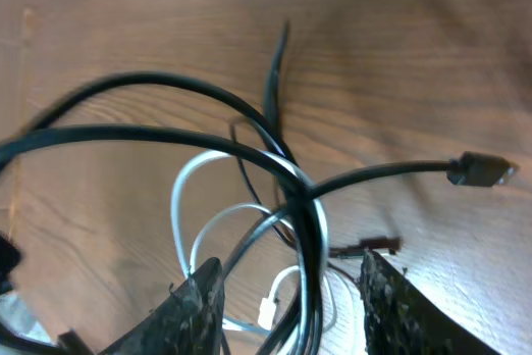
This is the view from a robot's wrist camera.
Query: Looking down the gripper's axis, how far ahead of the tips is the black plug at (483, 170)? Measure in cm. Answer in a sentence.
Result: The black plug at (483, 170) is 11.7 cm ahead.
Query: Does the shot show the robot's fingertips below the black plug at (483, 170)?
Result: Yes.
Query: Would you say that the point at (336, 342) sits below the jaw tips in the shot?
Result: Yes.
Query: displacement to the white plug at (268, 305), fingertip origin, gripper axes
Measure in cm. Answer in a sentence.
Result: 1.6 cm to the left, 17.6 cm down and 16.0 cm forward to get there.
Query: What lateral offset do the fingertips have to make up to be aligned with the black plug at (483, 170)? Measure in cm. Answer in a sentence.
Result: It comes to 12.5 cm to the right.
